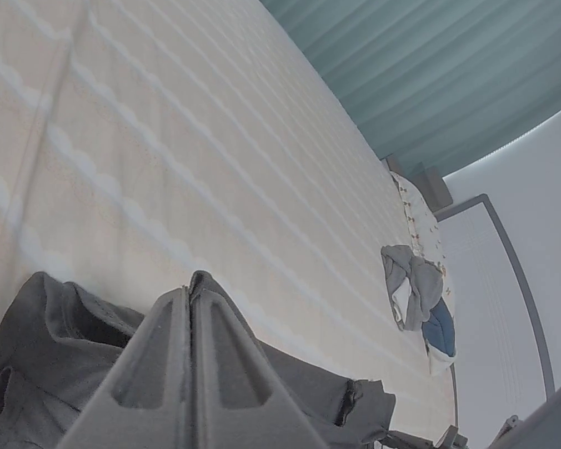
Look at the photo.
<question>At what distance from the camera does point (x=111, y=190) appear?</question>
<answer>Estimated at 20.6cm.</answer>
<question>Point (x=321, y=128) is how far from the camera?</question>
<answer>Approximately 80.2cm.</answer>
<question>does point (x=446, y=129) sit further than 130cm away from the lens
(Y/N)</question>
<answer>Y</answer>
